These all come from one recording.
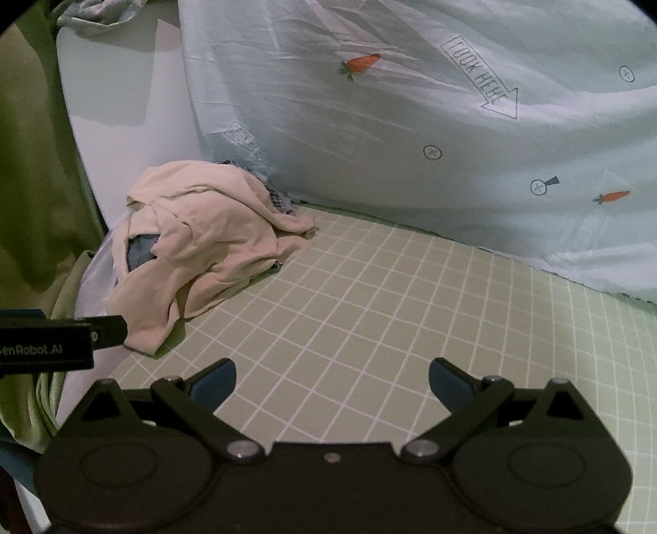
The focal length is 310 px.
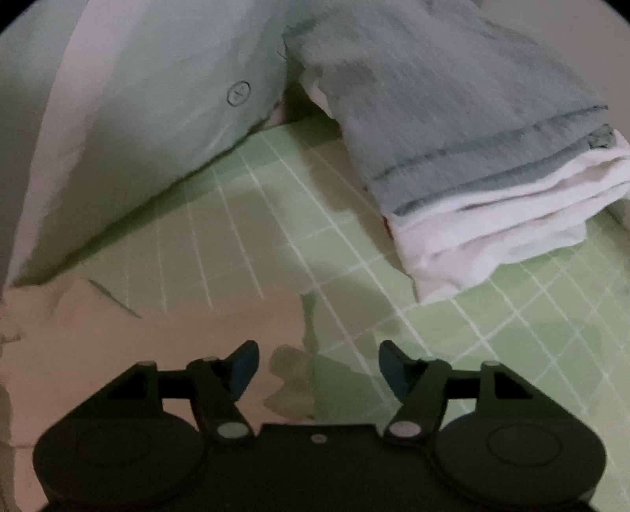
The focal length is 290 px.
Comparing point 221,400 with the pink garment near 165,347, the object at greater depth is the pink garment near 165,347.
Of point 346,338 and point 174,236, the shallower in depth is point 346,338.
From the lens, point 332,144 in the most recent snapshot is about 31.1 cm away.
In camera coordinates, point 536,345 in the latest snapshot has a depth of 15.6 cm.
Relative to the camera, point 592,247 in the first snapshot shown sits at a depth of 38.4 cm.
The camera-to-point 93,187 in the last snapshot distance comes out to 19.8 cm.
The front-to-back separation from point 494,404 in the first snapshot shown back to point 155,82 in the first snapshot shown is 40.7 cm.
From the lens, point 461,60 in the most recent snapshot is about 14.3 cm away.
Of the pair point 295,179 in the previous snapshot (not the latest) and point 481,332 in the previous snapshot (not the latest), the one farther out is point 295,179 in the previous snapshot (not the latest).
